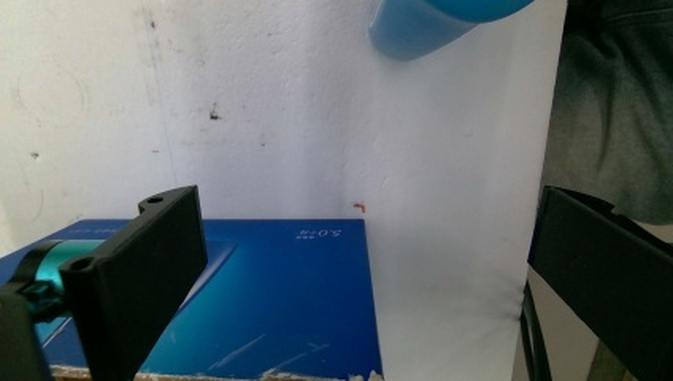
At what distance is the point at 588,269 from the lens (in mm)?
79

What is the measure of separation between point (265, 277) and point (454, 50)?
0.664 feet

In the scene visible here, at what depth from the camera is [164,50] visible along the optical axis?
251mm

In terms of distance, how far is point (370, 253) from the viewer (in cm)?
29.4

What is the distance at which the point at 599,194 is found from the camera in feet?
1.128

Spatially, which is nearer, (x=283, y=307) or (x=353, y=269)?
(x=283, y=307)

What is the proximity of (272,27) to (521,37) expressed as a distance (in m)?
0.177

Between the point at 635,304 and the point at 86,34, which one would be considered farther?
the point at 86,34

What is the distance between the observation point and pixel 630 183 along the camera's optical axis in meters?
0.333

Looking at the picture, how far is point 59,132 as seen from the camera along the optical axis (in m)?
0.270

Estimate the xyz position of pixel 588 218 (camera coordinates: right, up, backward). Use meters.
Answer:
(0.058, -0.006, -0.079)

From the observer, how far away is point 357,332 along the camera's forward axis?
0.519ft

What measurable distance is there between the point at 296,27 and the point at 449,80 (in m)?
0.118

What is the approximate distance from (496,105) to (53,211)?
1.212 feet

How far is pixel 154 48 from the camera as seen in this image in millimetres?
251

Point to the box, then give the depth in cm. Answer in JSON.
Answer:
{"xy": [269, 302], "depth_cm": 17.9}

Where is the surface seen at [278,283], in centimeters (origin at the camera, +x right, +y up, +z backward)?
(-3.3, -5.3, -19.7)

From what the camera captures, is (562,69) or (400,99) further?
(562,69)
